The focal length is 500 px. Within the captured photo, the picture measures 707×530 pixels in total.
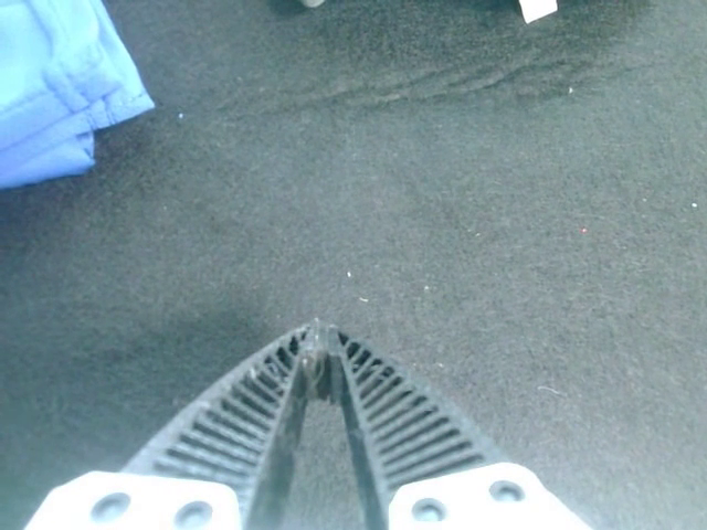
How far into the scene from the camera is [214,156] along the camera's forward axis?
6.71 inches

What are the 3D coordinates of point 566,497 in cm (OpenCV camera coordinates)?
(6.1, 7.1, 15.3)

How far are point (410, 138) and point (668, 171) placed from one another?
0.104 metres

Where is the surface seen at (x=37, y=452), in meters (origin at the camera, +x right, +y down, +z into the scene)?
(-0.091, 0.052, 0.137)

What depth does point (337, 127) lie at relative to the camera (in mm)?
181

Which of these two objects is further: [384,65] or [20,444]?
[384,65]

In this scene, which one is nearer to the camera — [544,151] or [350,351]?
[350,351]

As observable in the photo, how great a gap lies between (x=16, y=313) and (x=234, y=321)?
63mm

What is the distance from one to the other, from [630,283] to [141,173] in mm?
173

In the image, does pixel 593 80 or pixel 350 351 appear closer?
pixel 350 351

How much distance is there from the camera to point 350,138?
0.180 metres

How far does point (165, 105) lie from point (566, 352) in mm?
161

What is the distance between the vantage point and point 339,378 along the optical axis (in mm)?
116

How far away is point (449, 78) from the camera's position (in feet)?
0.639

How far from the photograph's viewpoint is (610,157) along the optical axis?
0.194 m

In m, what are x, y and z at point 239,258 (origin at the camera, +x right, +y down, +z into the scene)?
(-0.041, -0.002, 0.161)

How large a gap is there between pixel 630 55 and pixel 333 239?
0.504ft

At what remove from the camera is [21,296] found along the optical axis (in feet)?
0.488

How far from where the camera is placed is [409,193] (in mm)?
177

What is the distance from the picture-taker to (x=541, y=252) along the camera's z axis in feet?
0.583

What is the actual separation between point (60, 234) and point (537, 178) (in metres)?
0.164
